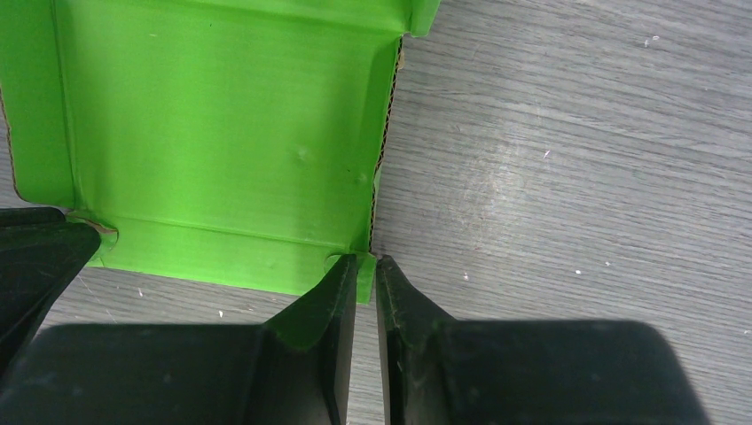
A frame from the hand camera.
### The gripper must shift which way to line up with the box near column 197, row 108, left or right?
Left

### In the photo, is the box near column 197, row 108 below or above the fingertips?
Above

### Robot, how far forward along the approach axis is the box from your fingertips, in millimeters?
33 mm

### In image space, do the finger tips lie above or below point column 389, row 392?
Above

